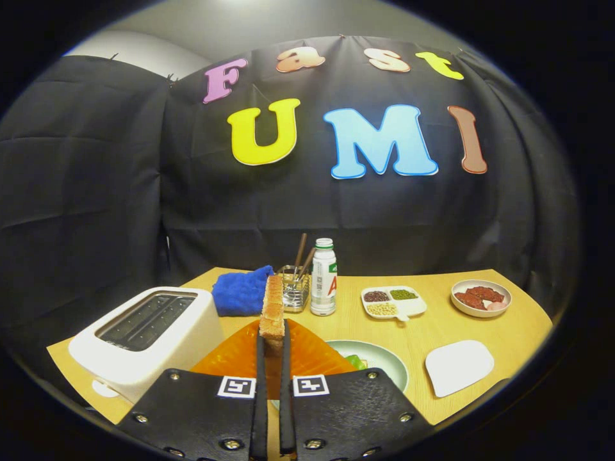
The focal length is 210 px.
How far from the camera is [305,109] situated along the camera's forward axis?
66.6 centimetres

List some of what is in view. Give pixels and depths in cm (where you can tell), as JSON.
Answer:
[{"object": "blue cloth", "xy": [243, 291], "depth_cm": 49.8}, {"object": "white toaster", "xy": [148, 339], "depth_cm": 13.2}, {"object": "orange tray", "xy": [237, 358], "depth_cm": 8.1}, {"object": "white square dish", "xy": [459, 365]}, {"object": "white bottle", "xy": [323, 279], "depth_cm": 46.0}, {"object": "pale green plate", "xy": [382, 358], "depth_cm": 28.4}]

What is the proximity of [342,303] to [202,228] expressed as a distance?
0.692 m

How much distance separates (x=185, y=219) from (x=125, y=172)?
0.417 metres

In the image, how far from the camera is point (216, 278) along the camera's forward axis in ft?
2.358

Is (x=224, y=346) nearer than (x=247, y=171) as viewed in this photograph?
Yes

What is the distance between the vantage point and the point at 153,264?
0.851 m

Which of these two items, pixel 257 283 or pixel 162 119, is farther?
pixel 162 119

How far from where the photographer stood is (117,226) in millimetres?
641

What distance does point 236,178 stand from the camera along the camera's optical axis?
774 mm

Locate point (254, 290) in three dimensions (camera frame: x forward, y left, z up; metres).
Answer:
(0.504, 0.134, -0.176)

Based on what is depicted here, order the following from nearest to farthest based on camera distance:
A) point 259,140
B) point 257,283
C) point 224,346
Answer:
point 224,346, point 257,283, point 259,140

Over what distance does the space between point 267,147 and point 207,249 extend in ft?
1.859

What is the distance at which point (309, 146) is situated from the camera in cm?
68.8

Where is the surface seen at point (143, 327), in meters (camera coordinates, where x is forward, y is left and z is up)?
(0.154, 0.176, -0.124)

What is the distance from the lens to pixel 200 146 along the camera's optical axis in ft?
2.596

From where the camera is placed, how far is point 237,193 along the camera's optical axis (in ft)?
2.570

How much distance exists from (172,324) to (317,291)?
1.146ft
